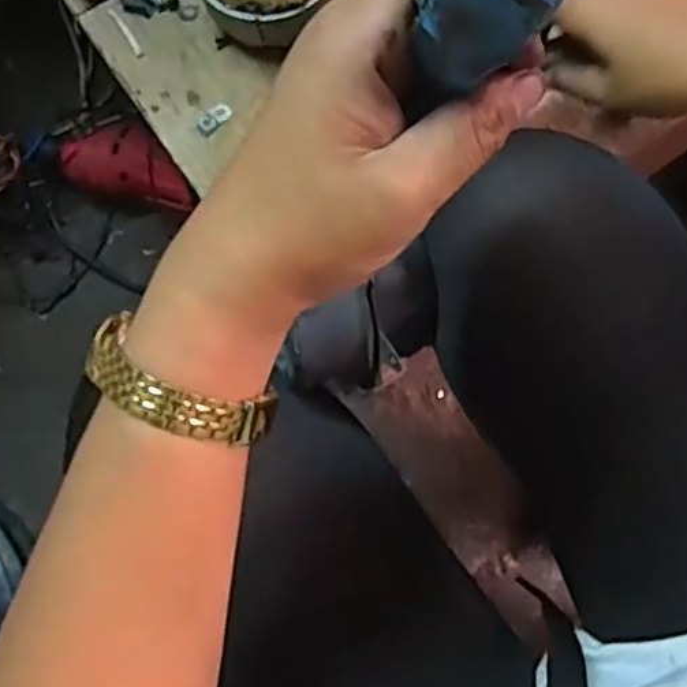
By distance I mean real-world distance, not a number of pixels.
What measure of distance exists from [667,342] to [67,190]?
695mm

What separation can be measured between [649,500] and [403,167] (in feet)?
0.869

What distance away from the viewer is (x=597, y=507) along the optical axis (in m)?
0.410

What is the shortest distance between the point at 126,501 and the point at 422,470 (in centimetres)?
59.9

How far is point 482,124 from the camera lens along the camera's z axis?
215 mm

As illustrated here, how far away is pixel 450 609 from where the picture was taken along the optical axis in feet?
1.516

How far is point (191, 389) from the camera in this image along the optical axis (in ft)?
0.776

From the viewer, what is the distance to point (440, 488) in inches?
31.96

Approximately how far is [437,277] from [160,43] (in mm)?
279

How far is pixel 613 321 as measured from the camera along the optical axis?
0.385 meters

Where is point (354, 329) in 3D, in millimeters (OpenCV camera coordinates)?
(7, -8, 396)

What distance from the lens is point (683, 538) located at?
39.8 centimetres

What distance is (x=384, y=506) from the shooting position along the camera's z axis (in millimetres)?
457

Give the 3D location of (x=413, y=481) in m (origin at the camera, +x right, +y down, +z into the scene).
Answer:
(0.073, 0.135, 0.814)

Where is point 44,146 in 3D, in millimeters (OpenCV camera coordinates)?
(-304, -206, 856)

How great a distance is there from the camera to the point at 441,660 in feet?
1.480

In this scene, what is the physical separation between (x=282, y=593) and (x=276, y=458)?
67 millimetres

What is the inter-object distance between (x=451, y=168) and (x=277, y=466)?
0.252 metres
